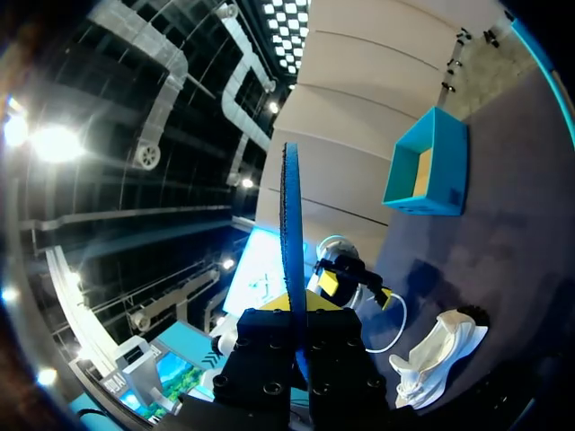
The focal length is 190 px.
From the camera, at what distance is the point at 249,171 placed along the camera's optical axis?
249.96 inches

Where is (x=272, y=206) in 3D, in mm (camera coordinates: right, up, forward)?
(-313, 160, 2139)

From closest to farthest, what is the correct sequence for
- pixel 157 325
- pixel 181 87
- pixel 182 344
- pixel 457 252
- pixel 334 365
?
pixel 334 365, pixel 457 252, pixel 182 344, pixel 181 87, pixel 157 325

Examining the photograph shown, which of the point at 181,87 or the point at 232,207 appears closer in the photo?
the point at 181,87

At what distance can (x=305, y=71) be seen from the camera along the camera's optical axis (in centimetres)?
177.6

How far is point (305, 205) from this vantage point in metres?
2.06

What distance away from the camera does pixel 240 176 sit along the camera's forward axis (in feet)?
20.03

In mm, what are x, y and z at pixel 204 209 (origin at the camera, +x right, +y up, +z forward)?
(-2902, 345, 5219)

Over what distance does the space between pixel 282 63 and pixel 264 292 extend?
19.940ft

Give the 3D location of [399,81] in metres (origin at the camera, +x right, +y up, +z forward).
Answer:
(1.178, 1.662, 1.558)

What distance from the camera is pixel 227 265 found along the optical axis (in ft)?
21.30

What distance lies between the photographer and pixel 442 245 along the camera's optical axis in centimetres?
44.6

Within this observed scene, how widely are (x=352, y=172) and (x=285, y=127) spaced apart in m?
0.84

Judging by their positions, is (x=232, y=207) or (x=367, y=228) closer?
(x=367, y=228)

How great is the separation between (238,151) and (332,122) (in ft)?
15.11

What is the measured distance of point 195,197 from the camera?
472.8 cm

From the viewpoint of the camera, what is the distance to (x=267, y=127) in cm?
585.5

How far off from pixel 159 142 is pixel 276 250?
11.936ft

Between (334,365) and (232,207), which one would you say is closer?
(334,365)

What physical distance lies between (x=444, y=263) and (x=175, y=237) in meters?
5.24

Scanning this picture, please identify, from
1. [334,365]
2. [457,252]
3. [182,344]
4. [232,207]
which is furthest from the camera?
[232,207]

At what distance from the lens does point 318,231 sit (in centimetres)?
211.4

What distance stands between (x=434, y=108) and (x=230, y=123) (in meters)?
5.72
